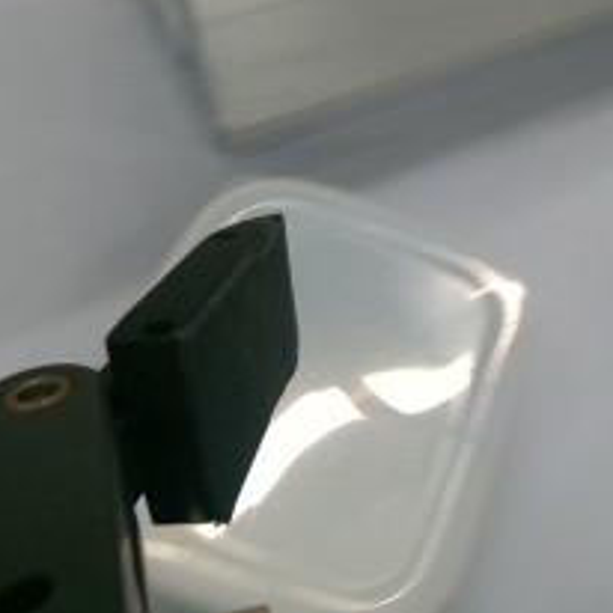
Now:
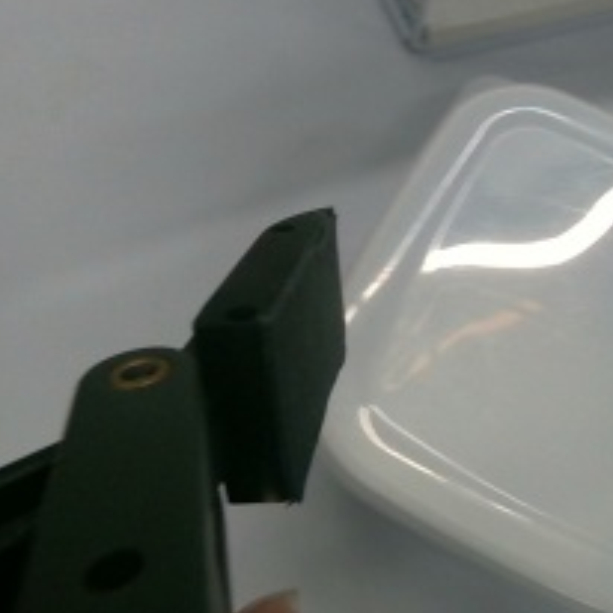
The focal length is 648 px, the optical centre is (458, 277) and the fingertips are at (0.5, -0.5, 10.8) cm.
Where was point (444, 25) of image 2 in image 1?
[243, 124]
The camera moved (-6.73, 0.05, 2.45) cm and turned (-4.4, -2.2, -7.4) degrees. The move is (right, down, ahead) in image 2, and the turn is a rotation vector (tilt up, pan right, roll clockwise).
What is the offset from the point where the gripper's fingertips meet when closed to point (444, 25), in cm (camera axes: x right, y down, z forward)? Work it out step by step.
Same point in image 1: (243, 124)
Lens distortion: small
Without the rotation = (243, 124) rotated by (4.4, 2.2, 7.4) degrees = (291, 47)
Disparity in x = 291 - 444 = -153 px
Pixels from centre = 291 - 458 = -167 px
Depth = (focal length * move right - pixels from centre * move ahead) / disparity = (648 * (-6.73) - (-167) * 2.45) / (-153) = (-4361.04 - (-409.15)) / (-153) = -3951.89 / (-153) = 25.8 cm
Right of the camera = (x - centre x) * depth / focal length = (444 - 458) * 25.8 / 648 = -0.6 cm
Down from the camera = (y - centre y) * depth / focal length = (25 - 277) * 25.8 / 648 = -10.0 cm
Offset = (right, down, depth) - fingertips = (-0.6, -10.0, 25.8) - (0.5, -0.5, 10.8) = (-1.1, -9.5, 15.0) cm
Would closing now pinch that exact spot? no
